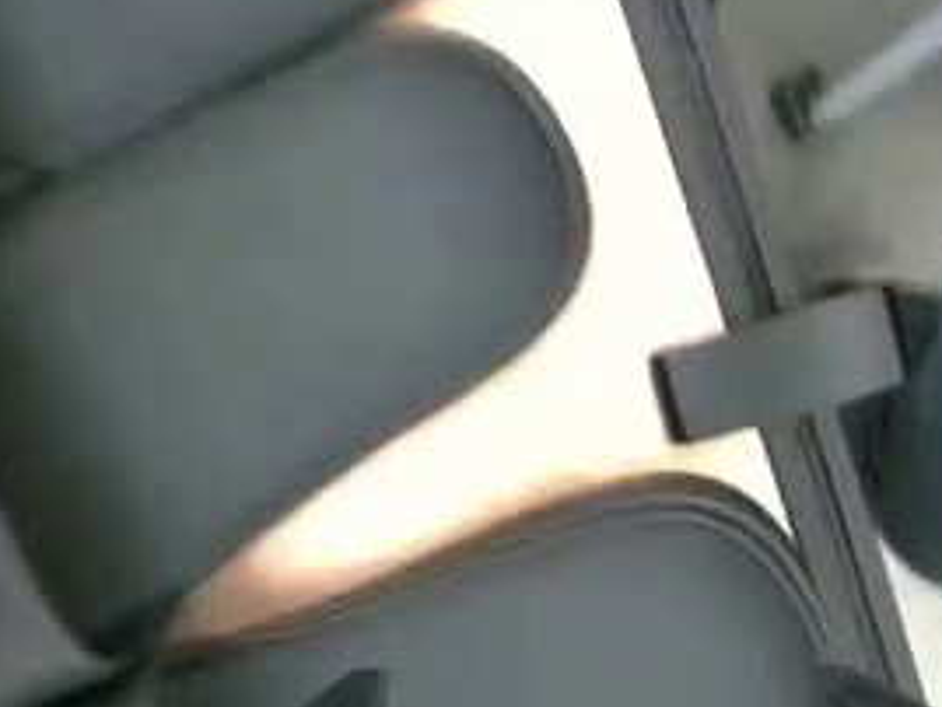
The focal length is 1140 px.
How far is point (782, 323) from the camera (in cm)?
26.6
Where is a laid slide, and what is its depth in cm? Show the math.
Pixel: (36, 425)
Edge pixels: (0, 216), (189, 587)
Size in pixels = sqrt((189 - 0)^2 + (587 - 216)^2) = 416 px
True size: about 9.7 cm
Distance from the camera = focal length * true size / size in pixels = 1140 * 9.7 / 416 = 26.6 cm
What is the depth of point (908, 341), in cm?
28.1
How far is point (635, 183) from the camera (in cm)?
26.8
